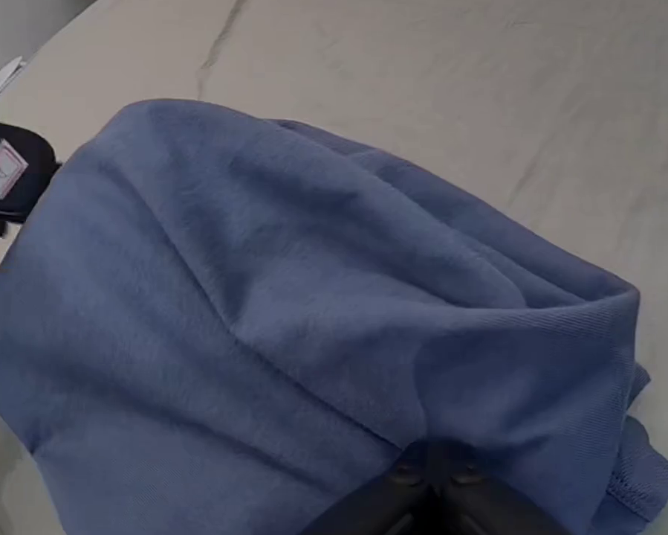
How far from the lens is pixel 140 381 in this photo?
14.7 cm

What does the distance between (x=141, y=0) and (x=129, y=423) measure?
65.7 cm

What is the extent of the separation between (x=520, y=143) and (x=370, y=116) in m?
0.080

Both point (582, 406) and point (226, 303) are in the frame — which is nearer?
point (582, 406)

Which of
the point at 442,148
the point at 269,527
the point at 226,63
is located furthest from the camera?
the point at 226,63

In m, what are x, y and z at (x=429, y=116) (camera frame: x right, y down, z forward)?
(0.046, -0.077, 0.201)

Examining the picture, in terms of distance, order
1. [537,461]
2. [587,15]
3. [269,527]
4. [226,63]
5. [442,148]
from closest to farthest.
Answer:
[537,461], [269,527], [442,148], [587,15], [226,63]

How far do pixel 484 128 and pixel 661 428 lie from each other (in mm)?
152

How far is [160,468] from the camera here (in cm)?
14.0

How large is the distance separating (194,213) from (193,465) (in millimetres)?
90

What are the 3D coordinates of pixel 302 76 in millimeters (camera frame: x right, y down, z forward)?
(-25, -121, 255)

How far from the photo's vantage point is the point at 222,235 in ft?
0.490

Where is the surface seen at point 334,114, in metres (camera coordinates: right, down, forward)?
(-0.003, -0.083, 0.223)

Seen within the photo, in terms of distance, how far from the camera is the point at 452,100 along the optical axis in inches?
7.98

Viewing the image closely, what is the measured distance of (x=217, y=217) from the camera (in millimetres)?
151

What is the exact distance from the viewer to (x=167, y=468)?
140mm

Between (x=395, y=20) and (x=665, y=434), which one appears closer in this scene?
(x=665, y=434)

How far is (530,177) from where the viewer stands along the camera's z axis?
0.536ft

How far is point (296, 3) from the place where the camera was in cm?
32.9

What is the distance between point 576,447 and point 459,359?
0.042 metres

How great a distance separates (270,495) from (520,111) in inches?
7.80

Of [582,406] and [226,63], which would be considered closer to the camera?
[582,406]

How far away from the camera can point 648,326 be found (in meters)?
0.117
